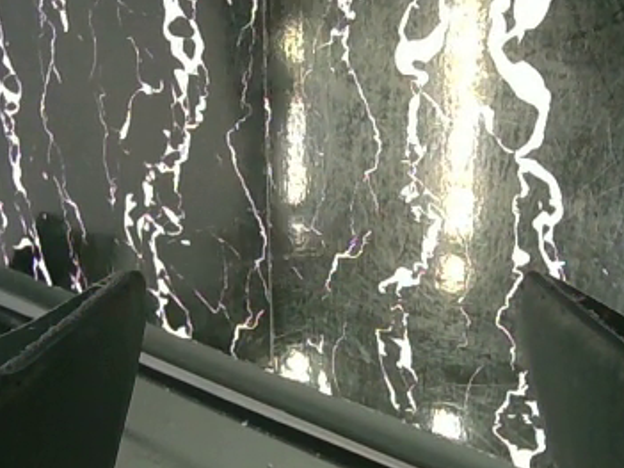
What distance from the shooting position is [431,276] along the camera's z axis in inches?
12.09

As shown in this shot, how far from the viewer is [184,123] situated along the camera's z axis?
0.36 meters

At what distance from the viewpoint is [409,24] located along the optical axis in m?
0.27

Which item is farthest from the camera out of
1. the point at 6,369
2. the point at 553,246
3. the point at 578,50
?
the point at 553,246

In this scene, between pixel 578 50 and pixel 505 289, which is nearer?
pixel 578 50

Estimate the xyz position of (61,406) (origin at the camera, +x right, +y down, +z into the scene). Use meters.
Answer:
(-0.038, 0.026, 0.107)

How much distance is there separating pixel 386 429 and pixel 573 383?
254 millimetres

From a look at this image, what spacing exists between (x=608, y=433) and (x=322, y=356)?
0.27 meters

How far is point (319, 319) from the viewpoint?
0.35 m

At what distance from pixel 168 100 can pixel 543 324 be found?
272mm

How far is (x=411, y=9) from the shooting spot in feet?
0.88

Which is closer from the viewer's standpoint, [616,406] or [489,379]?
[616,406]

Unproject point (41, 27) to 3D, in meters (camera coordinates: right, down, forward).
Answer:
(-0.156, -0.119, 0.400)

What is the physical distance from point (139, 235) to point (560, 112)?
10.04 inches

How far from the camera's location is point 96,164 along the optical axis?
0.41 metres

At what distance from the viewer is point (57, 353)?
0.10 metres

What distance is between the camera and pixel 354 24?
285 millimetres

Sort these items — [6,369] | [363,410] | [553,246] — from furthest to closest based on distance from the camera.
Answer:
1. [363,410]
2. [553,246]
3. [6,369]

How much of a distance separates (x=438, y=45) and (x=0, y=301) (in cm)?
40.9

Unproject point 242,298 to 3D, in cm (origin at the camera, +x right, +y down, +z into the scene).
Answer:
(-3.7, 3.4, 38.0)

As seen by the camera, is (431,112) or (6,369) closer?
(6,369)

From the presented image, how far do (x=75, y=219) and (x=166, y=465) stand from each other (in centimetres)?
17.2

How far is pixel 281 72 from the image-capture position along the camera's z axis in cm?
31.4
